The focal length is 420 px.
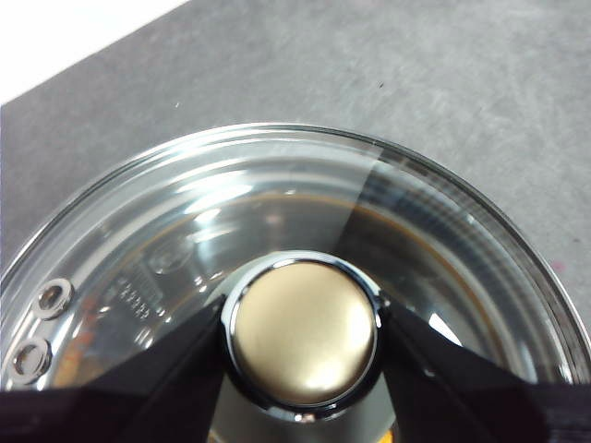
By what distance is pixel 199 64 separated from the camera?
19.52 inches

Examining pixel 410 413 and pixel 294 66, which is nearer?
pixel 410 413

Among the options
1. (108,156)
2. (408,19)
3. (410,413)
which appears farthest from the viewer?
(408,19)

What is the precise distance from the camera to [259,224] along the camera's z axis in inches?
9.21

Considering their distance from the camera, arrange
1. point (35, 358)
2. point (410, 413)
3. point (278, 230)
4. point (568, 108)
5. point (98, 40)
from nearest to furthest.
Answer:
point (410, 413) < point (35, 358) < point (278, 230) < point (568, 108) < point (98, 40)

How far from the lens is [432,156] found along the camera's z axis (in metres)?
0.427

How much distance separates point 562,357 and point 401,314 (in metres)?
0.098

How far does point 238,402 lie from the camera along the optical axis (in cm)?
13.1

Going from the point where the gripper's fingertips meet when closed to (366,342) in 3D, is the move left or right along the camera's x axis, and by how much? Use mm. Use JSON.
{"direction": "right", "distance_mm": 17}

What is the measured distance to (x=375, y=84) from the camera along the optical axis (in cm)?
48.3

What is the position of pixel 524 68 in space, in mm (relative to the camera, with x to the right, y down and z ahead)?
(264, -182, 500)

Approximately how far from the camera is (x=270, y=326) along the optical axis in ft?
0.382

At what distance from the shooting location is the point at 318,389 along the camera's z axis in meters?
0.108

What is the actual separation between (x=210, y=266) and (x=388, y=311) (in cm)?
13.5

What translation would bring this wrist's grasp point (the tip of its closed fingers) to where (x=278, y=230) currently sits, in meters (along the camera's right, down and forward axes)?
(-0.013, -0.022, 0.102)

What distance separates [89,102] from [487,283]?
1.447 ft

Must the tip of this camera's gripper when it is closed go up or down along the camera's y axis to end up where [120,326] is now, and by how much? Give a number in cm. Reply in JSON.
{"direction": "down", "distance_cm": 2.3}

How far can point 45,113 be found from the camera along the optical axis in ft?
1.472

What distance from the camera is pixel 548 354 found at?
17.1 cm

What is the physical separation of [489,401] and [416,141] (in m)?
0.397

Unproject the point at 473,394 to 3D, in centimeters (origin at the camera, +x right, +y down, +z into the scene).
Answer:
(2.9, 3.0, 7.2)

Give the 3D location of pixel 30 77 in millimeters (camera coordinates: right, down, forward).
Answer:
(-298, -159, 461)

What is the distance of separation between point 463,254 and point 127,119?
14.90 inches

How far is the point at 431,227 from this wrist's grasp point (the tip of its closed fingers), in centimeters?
10.1

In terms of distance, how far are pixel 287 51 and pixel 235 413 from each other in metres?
0.468

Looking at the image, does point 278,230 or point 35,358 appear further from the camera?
point 278,230

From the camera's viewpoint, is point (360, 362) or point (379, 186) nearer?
point (360, 362)
